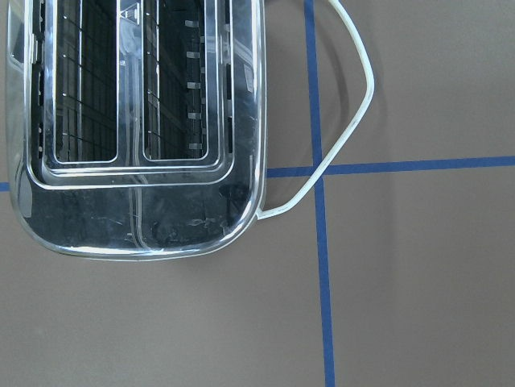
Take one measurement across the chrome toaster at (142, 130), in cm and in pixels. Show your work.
True span ≈ 15.3 cm
Opposite edges: (6, 130), (265, 130)
Span in the image = 265 - 6 = 259 px
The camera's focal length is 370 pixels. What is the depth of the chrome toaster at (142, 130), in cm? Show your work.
Distance = focal length × true span / span in the image = 370 × 15.3 / 259 = 21.9 cm
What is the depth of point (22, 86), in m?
0.22
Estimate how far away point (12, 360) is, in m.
0.39
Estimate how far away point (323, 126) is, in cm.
39.4
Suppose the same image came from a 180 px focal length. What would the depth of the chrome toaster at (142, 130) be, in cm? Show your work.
Distance = focal length × true span / span in the image = 180 × 15.3 / 259 = 10.6 cm
